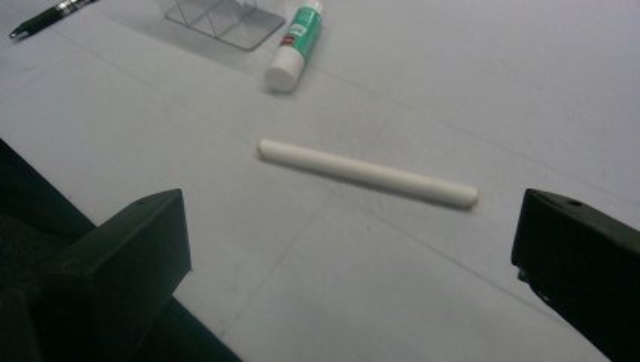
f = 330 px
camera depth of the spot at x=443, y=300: 179 mm
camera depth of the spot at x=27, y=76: 310 mm
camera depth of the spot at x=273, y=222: 212 mm
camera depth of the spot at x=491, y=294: 179 mm
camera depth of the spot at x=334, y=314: 180 mm
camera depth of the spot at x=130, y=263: 65 mm
